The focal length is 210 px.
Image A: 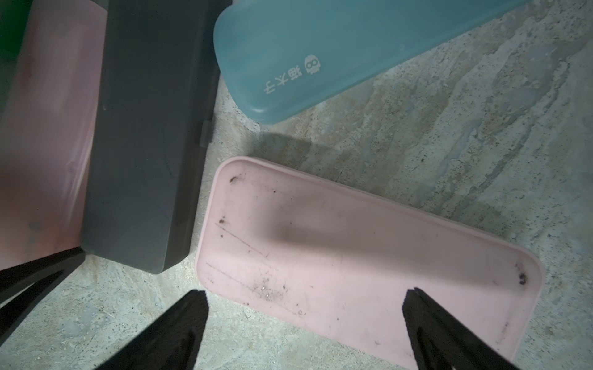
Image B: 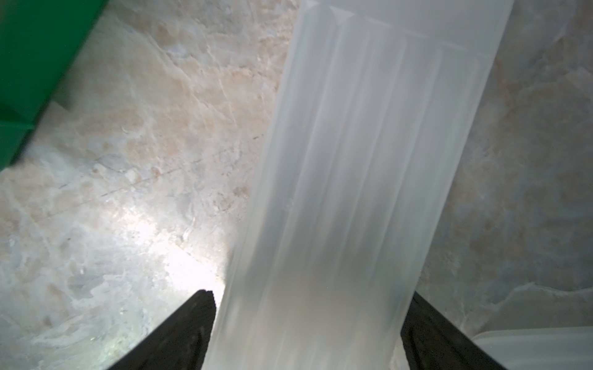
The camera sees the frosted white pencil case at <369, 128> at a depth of 9.9 centimeters.
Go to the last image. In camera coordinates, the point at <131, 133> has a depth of 10.2 centimeters.
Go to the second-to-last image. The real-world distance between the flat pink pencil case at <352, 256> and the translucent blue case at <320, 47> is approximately 12.1 centimeters.
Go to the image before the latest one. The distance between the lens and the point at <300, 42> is 13.1 centimeters.
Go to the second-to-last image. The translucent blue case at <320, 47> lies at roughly 13.0 centimeters from the camera.
